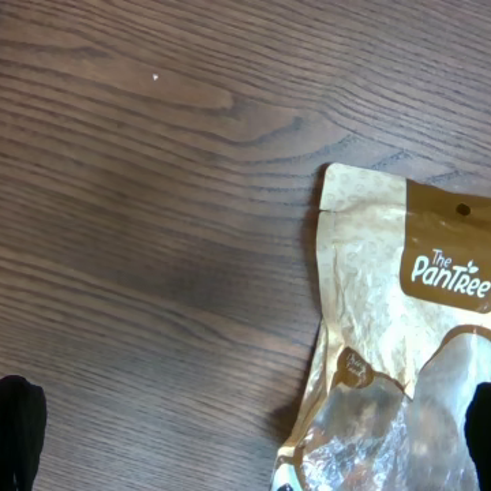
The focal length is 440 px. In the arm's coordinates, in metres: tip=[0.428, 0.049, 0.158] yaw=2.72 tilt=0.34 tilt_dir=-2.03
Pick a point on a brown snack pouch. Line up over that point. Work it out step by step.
Brown snack pouch: pixel (449, 266)
Spot straight below the gripper: (245, 272)
Error right in the picture ≈ 0.105 m
Error up in the picture ≈ 0.008 m
Picture right, in the arm's axes = (cos(yaw), sin(yaw)) = (cos(2.72), sin(2.72)) = (-0.912, 0.409)
Picture up, in the arm's axes = (-sin(yaw), cos(yaw)) = (-0.409, -0.912)
Move = error right × picture right + error up × picture up = 0.105 × (-0.912, 0.409) + 0.008 × (-0.409, -0.912) = (-0.099, 0.036) m
Target = tip + move = (0.428, 0.049) + (-0.099, 0.036) = (0.329, 0.085) m
Distance to move = √((-0.099)² + 0.036²) = 0.105 m
Lined up before the move (within 0.02 m)? 0.105 ≥ 0.02, so no
